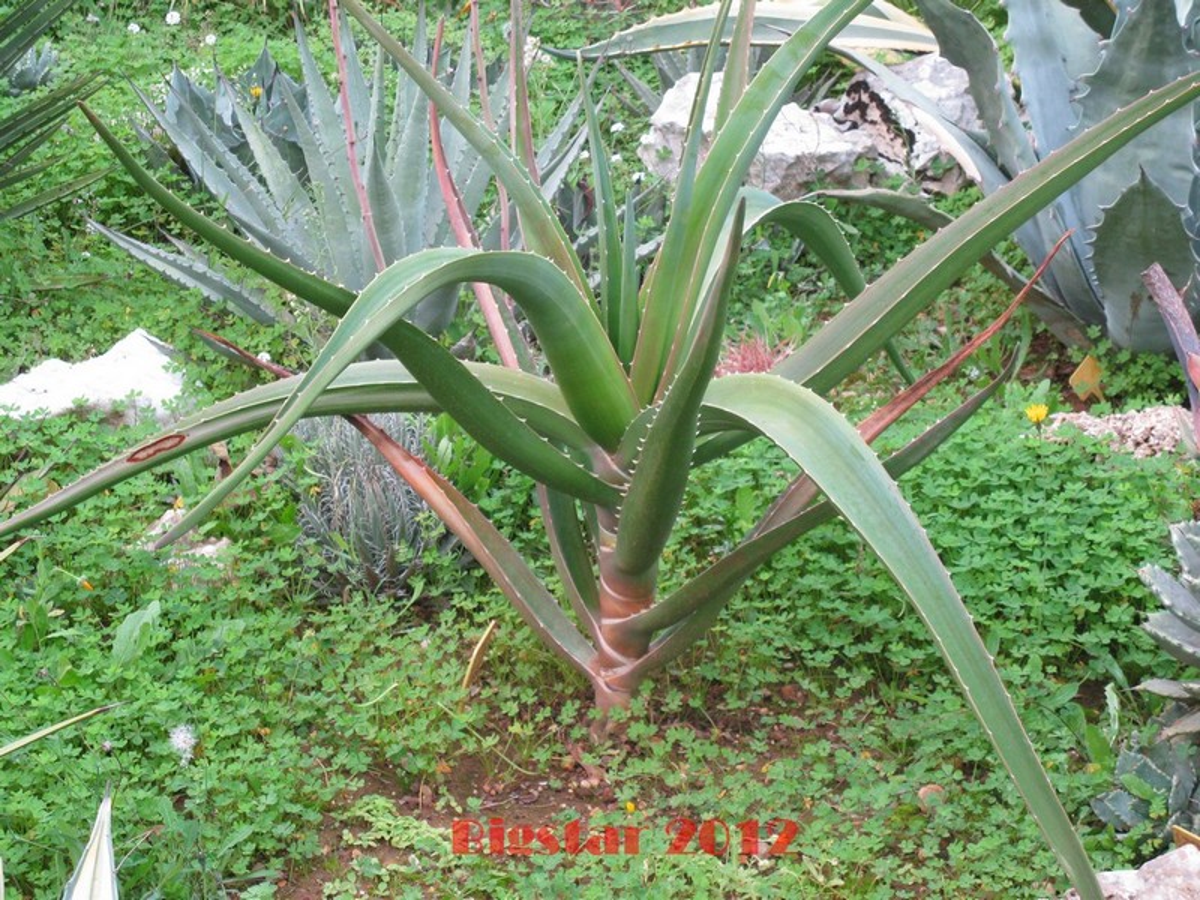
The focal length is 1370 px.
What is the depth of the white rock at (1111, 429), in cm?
337.1
